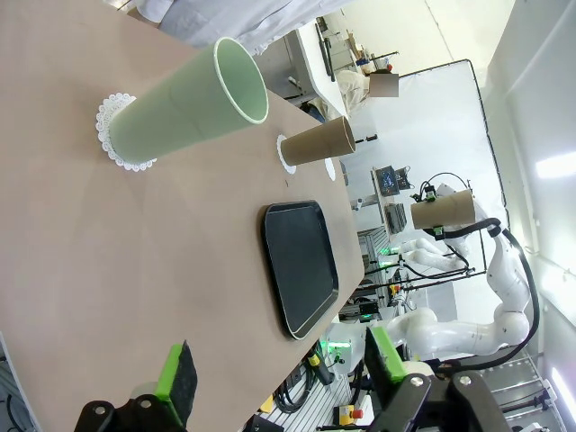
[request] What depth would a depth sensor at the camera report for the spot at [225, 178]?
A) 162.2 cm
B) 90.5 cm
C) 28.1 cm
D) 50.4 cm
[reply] D
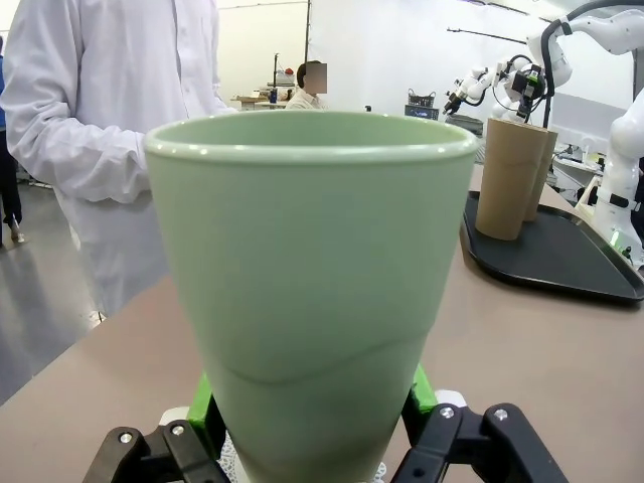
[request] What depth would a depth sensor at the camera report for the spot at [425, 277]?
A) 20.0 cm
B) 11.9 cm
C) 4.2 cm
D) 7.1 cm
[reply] D
